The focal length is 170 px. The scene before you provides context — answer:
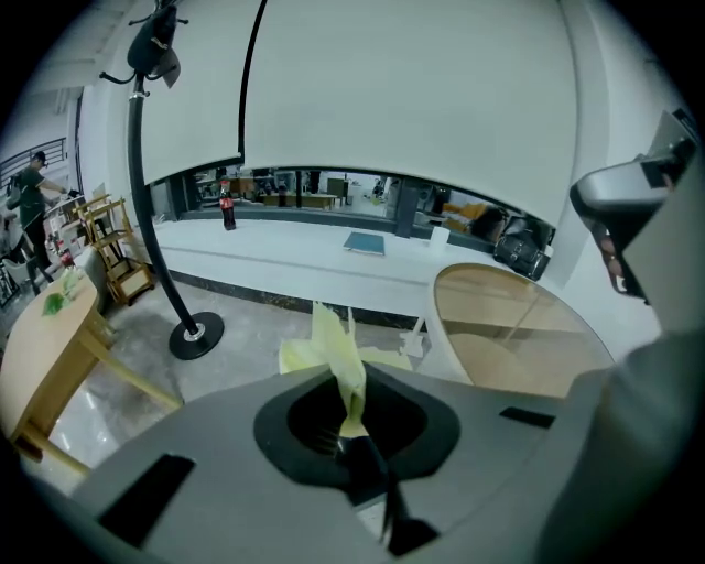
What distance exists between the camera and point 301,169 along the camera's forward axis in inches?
25.77

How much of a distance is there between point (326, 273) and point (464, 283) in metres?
0.509

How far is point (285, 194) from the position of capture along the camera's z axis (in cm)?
114.9

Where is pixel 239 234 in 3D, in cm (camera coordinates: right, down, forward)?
(-55.6, -23.6, 70.7)

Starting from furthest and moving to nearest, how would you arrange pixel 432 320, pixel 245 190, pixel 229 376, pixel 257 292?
pixel 245 190 > pixel 257 292 > pixel 229 376 > pixel 432 320

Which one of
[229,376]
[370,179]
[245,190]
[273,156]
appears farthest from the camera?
[370,179]

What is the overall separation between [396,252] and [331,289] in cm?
31.8

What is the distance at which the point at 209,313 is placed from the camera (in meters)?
0.725

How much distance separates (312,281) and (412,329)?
1.803 feet

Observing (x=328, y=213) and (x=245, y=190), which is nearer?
(x=328, y=213)

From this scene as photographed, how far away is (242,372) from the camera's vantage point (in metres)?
0.536

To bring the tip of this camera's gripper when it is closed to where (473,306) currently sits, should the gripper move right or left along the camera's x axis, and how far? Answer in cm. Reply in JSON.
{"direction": "right", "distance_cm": 38.7}

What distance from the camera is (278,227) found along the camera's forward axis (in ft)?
2.575

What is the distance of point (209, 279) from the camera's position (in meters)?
0.828

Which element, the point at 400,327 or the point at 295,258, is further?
the point at 400,327

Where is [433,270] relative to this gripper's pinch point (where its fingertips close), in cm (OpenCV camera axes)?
(29.9, -9.9, 49.1)

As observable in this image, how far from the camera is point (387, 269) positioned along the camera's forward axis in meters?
0.630

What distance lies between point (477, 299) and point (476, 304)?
0.019 metres

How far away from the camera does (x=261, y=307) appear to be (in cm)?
83.5

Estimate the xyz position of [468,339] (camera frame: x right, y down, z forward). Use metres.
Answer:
(0.416, 0.208, 0.514)

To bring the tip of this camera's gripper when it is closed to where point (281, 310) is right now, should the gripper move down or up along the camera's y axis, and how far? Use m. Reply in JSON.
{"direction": "down", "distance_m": 0.096}

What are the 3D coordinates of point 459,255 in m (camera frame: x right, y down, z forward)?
(0.511, -0.131, 0.714)

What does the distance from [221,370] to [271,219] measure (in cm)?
81.1

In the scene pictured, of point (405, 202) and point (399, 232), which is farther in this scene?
point (399, 232)

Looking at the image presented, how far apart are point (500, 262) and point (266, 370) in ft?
3.979

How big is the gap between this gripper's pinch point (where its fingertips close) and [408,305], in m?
0.660

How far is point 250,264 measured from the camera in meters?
0.724
